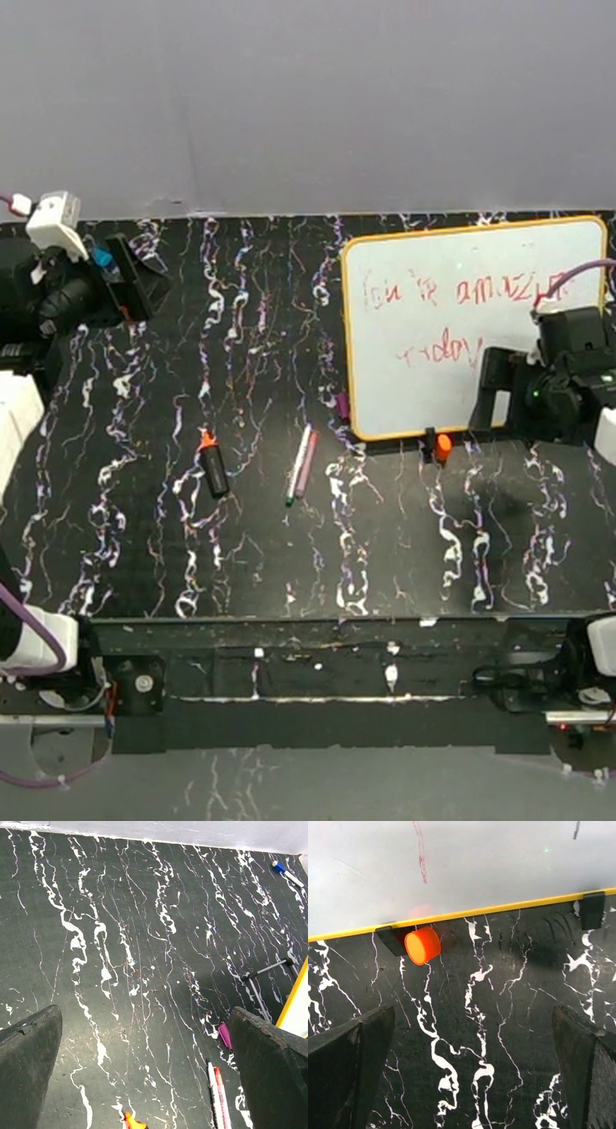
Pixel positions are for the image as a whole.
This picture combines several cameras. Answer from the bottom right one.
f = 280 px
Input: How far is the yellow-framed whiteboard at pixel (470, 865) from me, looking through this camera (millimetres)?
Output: roughly 152 mm
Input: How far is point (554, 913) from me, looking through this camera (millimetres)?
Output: roughly 210 mm
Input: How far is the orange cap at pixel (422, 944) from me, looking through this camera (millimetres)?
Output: roughly 218 mm
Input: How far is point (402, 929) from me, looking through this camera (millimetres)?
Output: roughly 238 mm
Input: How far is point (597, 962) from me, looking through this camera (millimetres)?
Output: roughly 211 mm
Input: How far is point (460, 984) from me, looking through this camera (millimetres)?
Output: roughly 252 mm
